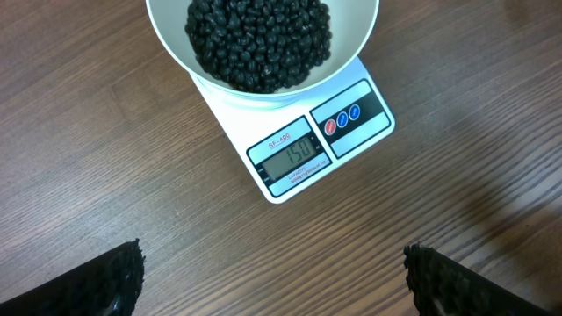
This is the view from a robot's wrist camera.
<question>In the wrist cam view, is the white bowl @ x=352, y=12 up or down from where the gripper points, and by how much? Reply in plain English.</question>
<answer>I'd say 7.8 cm up.</answer>
